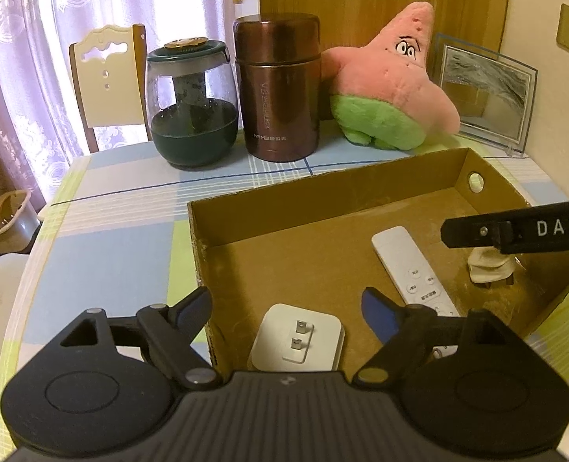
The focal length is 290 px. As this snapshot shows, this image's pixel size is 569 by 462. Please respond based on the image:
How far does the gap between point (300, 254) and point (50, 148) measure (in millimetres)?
1509

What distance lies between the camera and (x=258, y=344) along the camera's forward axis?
0.631 ft

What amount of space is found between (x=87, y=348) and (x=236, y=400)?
44 millimetres

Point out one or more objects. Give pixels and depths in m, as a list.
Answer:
- counter (111, 222): 0.311 m
- cardboard box (318, 190): 0.277 m
- white plug adapter (297, 338): 0.192 m

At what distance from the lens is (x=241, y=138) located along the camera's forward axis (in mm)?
432

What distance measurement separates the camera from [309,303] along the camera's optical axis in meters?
0.244

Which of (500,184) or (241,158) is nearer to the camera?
(500,184)

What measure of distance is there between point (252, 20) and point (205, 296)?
0.304 meters

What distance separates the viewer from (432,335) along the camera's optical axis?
0.273ft

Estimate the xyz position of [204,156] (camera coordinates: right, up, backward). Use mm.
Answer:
(-104, 95, -363)

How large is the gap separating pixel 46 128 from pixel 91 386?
1.563 metres

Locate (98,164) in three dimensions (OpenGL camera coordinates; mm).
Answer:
(-300, 104, -397)

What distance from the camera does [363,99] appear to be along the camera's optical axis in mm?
350

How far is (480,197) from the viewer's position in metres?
0.306

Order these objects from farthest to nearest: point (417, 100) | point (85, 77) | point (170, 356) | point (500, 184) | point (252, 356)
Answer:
point (85, 77)
point (417, 100)
point (500, 184)
point (252, 356)
point (170, 356)

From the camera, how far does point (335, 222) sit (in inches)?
12.03

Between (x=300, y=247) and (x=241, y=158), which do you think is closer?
(x=300, y=247)

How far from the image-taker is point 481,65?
36.9cm
